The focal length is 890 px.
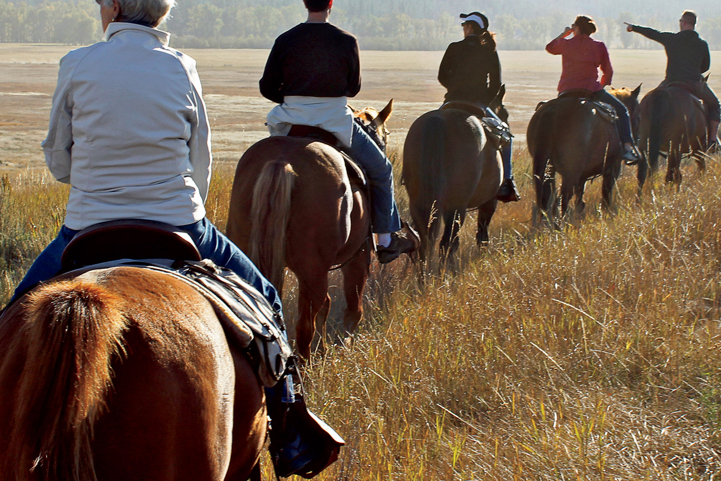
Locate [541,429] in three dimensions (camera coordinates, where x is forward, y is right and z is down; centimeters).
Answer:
(409, 83, 86)

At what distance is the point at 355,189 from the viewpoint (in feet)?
21.7

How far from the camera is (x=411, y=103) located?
42394mm

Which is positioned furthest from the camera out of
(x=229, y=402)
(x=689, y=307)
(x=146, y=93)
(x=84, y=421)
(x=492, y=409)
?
(x=689, y=307)

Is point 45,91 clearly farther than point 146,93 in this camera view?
Yes

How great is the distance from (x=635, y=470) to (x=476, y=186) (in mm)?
6211

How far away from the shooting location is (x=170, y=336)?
2.38m

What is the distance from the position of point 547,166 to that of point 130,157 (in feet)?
31.5

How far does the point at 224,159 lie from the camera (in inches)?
891

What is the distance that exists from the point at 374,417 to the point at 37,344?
2595mm

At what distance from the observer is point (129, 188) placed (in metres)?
3.27

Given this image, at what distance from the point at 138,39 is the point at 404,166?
19.8ft

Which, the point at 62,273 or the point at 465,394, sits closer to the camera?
the point at 62,273

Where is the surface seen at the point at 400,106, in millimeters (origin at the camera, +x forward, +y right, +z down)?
(40605, 1847, -6199)

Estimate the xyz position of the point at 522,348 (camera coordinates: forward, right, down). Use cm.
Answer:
(534, 98, 64)

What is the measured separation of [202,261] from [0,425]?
1007mm

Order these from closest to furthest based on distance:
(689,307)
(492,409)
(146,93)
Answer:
(146,93) < (492,409) < (689,307)

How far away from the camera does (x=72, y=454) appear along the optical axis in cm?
206

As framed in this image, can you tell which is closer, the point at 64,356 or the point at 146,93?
the point at 64,356

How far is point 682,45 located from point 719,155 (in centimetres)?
179

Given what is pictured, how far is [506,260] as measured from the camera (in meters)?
7.89

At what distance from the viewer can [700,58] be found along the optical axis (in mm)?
13222

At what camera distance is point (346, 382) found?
526cm
